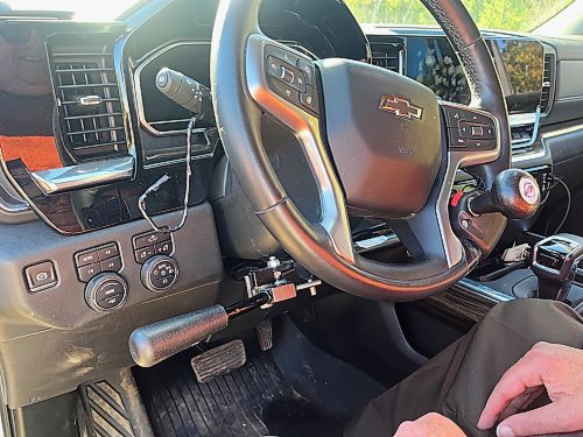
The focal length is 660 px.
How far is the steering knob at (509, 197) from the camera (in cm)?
85.4
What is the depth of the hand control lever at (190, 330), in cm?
88.9
